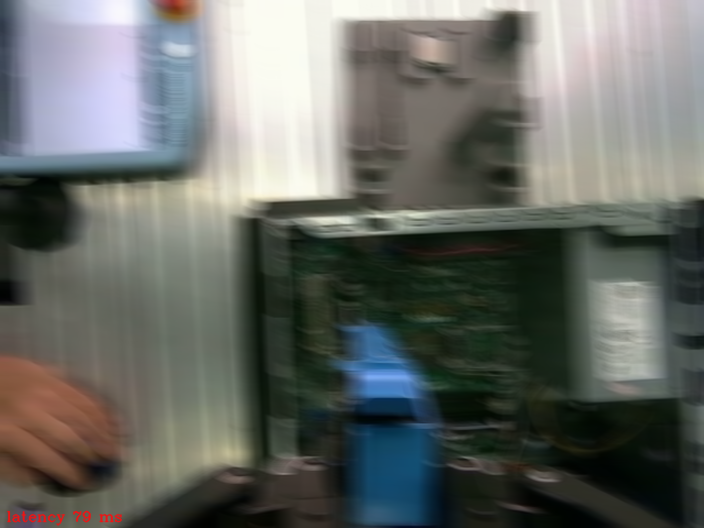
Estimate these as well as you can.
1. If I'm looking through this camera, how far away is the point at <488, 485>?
10.5 centimeters.
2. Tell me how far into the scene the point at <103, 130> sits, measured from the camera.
I'd say 46.6 centimeters.
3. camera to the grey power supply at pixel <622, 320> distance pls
Roughly 34.3 centimeters from the viewpoint.
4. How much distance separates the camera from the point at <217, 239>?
49.8 centimeters or so.
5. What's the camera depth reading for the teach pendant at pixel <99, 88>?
Roughly 46.7 centimeters from the viewpoint.
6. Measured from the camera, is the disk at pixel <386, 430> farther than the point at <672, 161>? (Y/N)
N.
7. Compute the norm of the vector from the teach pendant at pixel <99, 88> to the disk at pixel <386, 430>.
The distance is about 50.7 centimeters.
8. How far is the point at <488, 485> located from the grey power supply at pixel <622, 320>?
Looks like 29.9 centimeters.
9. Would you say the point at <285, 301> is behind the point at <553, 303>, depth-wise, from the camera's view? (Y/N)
Y.
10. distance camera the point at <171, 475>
Maybe 48.8 centimeters.
